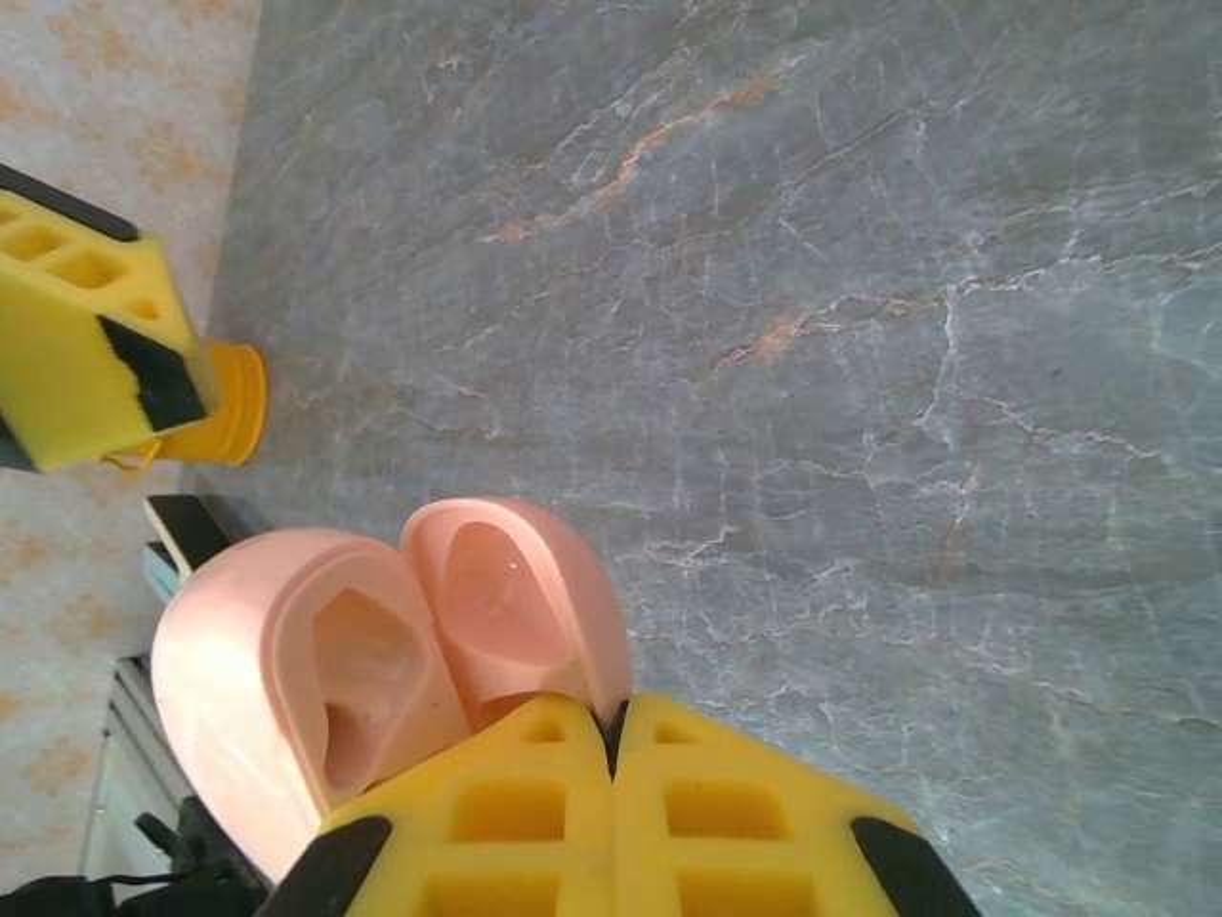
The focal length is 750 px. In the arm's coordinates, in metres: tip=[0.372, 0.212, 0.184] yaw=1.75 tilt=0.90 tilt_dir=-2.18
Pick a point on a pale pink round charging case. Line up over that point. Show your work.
Pale pink round charging case: at (325, 658)
Spot straight below the gripper: (1001, 632)
Gap right in the image ≈ -0.009 m
Gap up in the image ≈ 0.012 m (measured in the arm's xy plane; from this camera angle, the point appears below the landing spot)
Image right, in the arm's axes = (cos(yaw), sin(yaw)) = (cos(1.75), sin(1.75)) = (-0.178, 0.984)
Image up, in the arm's axes = (-sin(yaw), cos(yaw)) = (-0.984, -0.178)
Move = gap right * image right + gap up * image up = -0.009 * (-0.178, 0.984) + 0.012 * (-0.984, -0.178) = (-0.010, -0.011) m
New position = tip + move = (0.372, 0.212) + (-0.010, -0.011) = (0.362, 0.201) m
Distance to move = sqrt((-0.010)^2 + (-0.011)^2) = 0.015 m
Already lined up (within 0.02 m)? 0.015 < 0.02, so yes
